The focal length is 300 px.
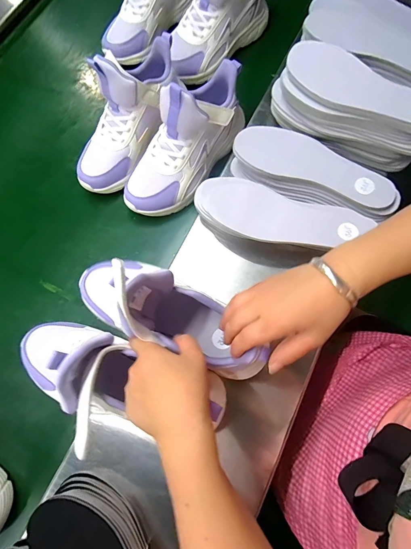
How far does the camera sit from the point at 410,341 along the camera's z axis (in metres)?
0.473

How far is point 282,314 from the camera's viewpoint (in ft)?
0.862

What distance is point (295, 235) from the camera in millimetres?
406

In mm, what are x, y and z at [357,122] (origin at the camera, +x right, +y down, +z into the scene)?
(211, -211, 421)

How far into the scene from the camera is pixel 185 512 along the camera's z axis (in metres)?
0.222

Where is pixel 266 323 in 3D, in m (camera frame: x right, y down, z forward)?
(0.054, 0.043, 0.269)

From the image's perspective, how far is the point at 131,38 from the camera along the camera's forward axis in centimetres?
56.8

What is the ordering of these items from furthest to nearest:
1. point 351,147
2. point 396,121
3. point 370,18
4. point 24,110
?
point 24,110
point 370,18
point 351,147
point 396,121

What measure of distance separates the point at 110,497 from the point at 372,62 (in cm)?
65.7

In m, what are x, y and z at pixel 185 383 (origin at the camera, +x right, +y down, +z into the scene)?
(-0.017, 0.093, 0.258)

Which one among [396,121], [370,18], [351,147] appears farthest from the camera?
[370,18]

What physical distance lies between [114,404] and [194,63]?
57.0 centimetres

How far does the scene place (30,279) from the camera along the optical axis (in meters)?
0.479

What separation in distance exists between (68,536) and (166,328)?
238 mm

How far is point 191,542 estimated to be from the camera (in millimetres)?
217

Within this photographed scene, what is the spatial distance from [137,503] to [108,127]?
1.712 feet

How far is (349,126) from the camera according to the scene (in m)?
0.430

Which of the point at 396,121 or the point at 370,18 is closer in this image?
the point at 396,121

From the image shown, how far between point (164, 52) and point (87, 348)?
464 mm

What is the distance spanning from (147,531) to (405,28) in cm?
83.9

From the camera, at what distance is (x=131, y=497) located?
36.9 centimetres
